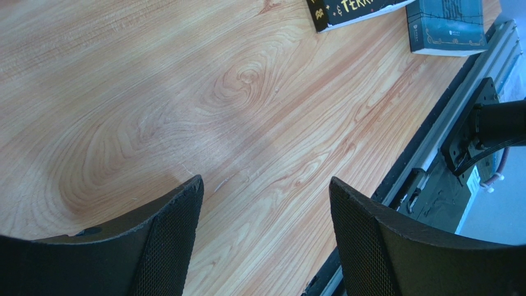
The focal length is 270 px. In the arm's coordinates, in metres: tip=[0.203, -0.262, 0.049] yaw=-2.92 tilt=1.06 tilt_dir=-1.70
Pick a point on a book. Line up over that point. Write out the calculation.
Book: at (444, 21)
Where the gripper would land: (232, 182)
Gap right in the picture ≈ 0.274 m
Gap up in the picture ≈ 0.199 m
Picture right, in the arm's axes = (cos(yaw), sin(yaw)) = (cos(-2.92), sin(-2.92)) = (-0.976, -0.220)
Picture up, in the arm's axes = (-sin(yaw), cos(yaw)) = (0.220, -0.976)
Move = gap right × picture right + gap up × picture up = 0.274 × (-0.976, -0.220) + 0.199 × (0.220, -0.976) = (-0.224, -0.255) m
New position = tip + move = (0.203, -0.262) + (-0.224, -0.255) = (-0.021, -0.517) m
Length of the move = √((-0.224)² + (-0.255)²) = 0.339 m
Lined up before the move (within 0.02 m)? 0.339 ≥ 0.02, so no
